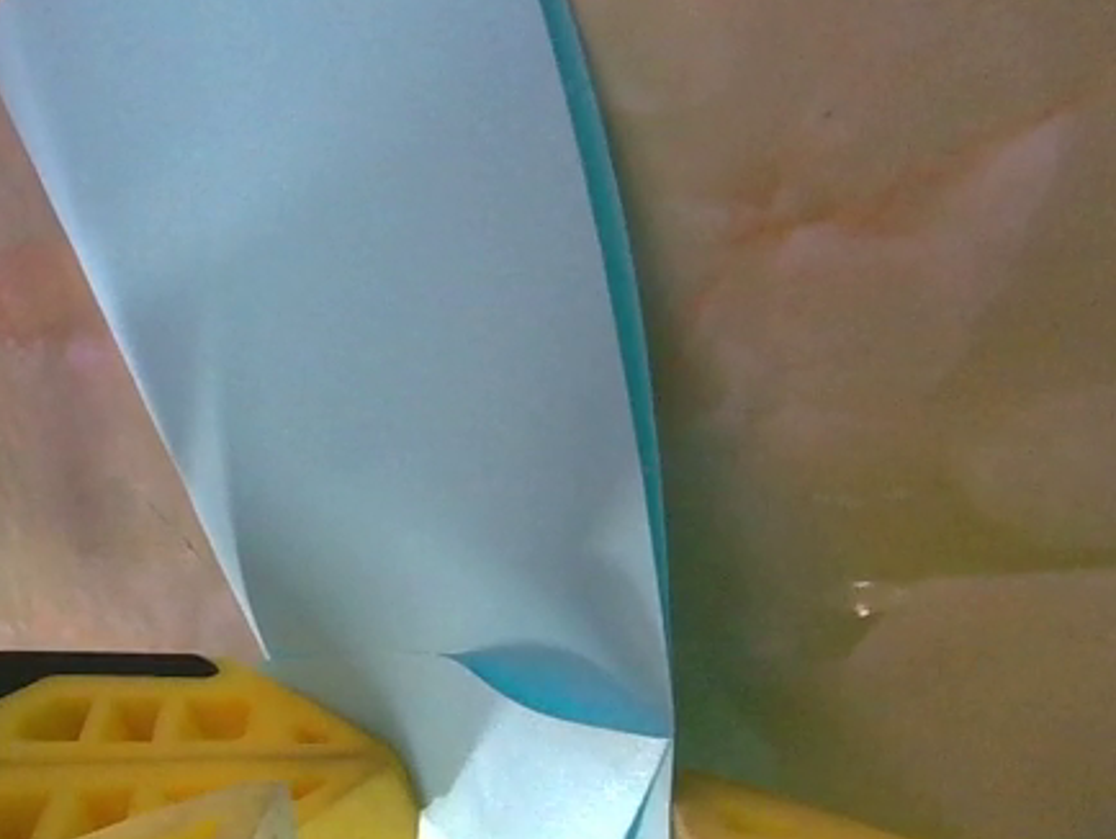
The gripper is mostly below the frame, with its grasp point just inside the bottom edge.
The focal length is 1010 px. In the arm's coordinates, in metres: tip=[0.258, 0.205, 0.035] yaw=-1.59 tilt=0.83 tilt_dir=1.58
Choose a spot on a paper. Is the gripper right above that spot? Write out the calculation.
Paper: pixel (291, 93)
Where the gripper would land: (614, 714)
Offset right in the picture: about -0.049 m
Offset up in the picture: about 0.059 m
Picture right, in the arm's axes = (cos(yaw), sin(yaw)) = (cos(-1.59), sin(-1.59)) = (-0.019, -1.000)
Picture up, in the arm's axes = (-sin(yaw), cos(yaw)) = (1.000, -0.019)
Move = offset right * picture right + offset up * picture up = -0.049 * (-0.019, -1.000) + 0.059 * (1.000, -0.019) = (0.060, 0.048) m
New position = tip + move = (0.258, 0.205) + (0.060, 0.048) = (0.318, 0.253) m
Length of the move = sqrt(0.060^2 + 0.048^2) = 0.077 m
Lined up (within 0.02 m)? 0.077 >= 0.02, so no
